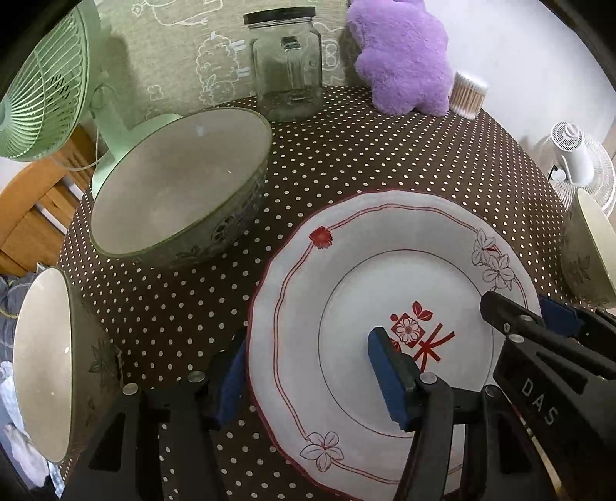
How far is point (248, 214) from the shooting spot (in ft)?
0.39

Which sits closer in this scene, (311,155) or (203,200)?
(203,200)

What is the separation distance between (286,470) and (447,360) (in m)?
0.11

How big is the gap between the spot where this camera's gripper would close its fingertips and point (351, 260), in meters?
0.05

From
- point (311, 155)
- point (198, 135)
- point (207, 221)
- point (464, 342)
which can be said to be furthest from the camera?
point (311, 155)

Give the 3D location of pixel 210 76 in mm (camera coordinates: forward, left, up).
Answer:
(238, 146, 280)

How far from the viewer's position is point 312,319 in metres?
0.12

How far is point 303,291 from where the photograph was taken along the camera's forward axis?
0.12 m

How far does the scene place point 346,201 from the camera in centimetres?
13.2

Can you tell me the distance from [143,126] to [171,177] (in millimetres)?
219

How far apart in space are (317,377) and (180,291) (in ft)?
0.36

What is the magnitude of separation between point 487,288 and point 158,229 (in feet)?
0.72

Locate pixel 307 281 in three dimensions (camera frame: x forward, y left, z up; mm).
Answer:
(120, 2, -7)

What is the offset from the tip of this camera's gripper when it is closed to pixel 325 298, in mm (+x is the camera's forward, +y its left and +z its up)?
(-4, -9, 18)

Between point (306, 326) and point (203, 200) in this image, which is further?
point (203, 200)

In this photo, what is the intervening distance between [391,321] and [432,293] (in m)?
0.03

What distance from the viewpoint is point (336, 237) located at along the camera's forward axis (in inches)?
5.04

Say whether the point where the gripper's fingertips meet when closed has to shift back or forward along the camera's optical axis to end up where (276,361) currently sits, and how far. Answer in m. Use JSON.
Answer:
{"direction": "back", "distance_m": 0.031}

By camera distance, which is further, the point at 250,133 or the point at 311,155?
the point at 311,155

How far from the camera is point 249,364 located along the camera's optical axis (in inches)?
3.75

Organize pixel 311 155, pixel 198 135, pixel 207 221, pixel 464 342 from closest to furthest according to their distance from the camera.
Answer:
pixel 207 221
pixel 464 342
pixel 198 135
pixel 311 155

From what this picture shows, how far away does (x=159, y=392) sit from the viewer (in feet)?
0.21

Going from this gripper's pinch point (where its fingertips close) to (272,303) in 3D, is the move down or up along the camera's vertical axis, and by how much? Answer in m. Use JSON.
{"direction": "up", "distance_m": 0.018}

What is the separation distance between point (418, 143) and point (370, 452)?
270mm

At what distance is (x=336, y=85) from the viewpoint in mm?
288

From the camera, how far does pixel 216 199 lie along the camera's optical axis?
0.14 m

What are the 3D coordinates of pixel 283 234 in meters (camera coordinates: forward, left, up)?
(0.162, 0.018, 0.023)
